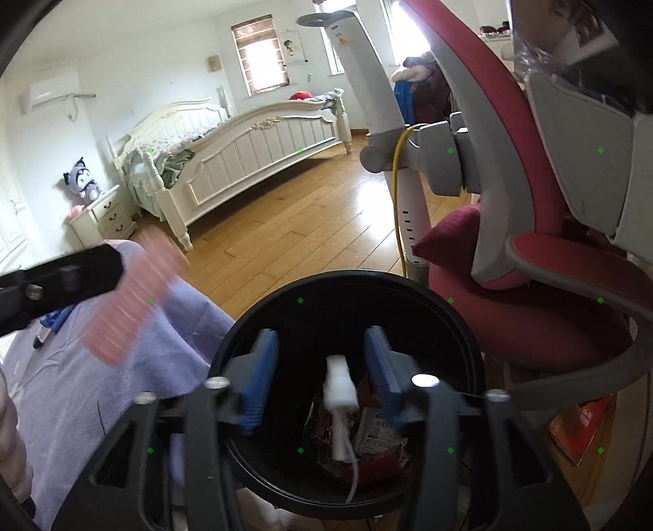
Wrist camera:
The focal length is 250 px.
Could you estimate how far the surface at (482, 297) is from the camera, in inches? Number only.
10.4
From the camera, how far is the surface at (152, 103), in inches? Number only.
86.2
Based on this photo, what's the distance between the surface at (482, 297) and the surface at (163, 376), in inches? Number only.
13.4
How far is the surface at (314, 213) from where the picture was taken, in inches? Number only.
55.5
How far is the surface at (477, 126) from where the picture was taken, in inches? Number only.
6.1
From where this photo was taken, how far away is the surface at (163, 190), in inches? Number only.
47.4
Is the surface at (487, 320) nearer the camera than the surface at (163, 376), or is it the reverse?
surface at (163, 376)
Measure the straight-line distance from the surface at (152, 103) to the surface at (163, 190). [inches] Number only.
95.3
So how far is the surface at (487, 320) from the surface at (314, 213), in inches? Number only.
49.1
